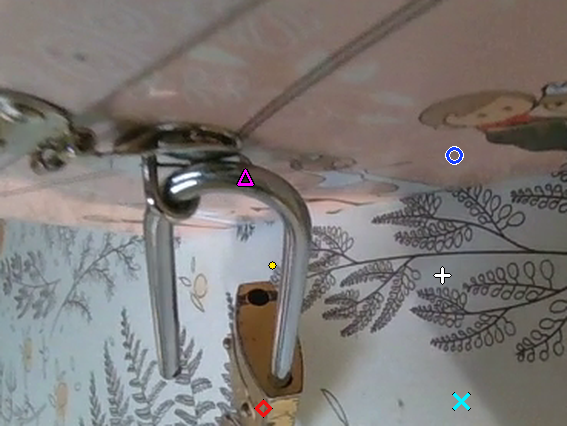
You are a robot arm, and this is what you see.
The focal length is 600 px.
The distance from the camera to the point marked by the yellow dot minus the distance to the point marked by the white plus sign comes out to 4.4cm.
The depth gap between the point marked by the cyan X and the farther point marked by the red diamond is 2.2cm.
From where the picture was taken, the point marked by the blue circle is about 9.1cm away.
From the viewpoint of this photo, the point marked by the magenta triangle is 8.6cm away.
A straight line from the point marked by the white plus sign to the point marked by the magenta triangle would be 4.7cm long.
